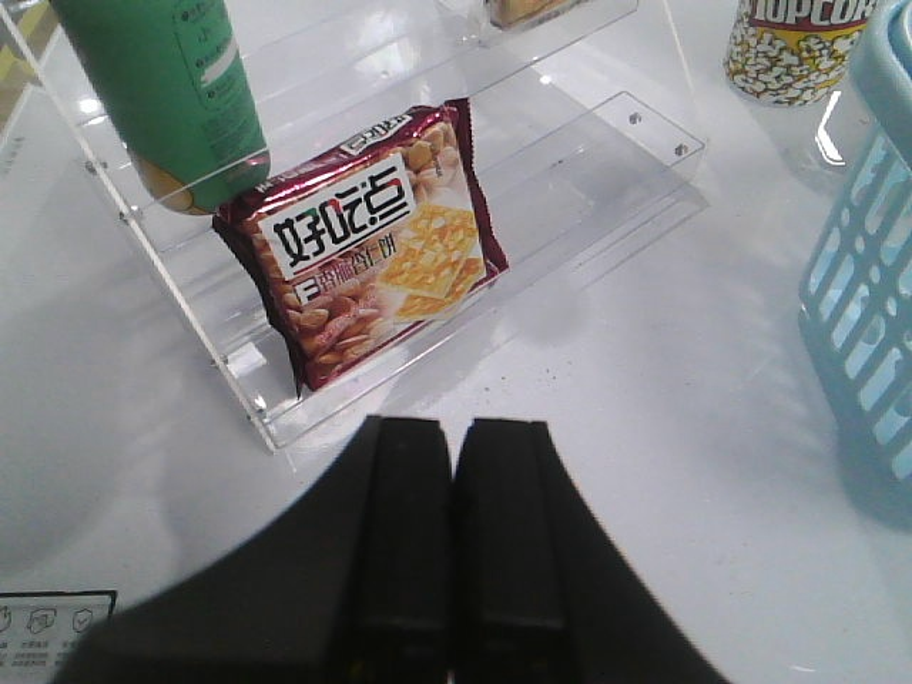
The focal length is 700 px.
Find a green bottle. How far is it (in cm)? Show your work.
Location: (160, 60)
Edge pixels: (110, 116), (238, 50)
Span in pixels = sqrt((238 - 110)^2 + (116 - 50)^2) = 144 px
Physical span: about 6.5 cm
Depth = focal length * physical span / span in pixels = 700 * 6.5 / 144 = 31.6 cm
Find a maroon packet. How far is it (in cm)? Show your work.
Location: (365, 242)
Edge pixels: (263, 299), (479, 187)
Span in pixels = sqrt((479 - 263)^2 + (299 - 187)^2) = 243 px
Physical span: about 13.6 cm
Depth = focal length * physical span / span in pixels = 700 * 13.6 / 243 = 39.2 cm
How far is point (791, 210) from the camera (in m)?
0.489
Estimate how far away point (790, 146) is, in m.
0.526
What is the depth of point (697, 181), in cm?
50.9
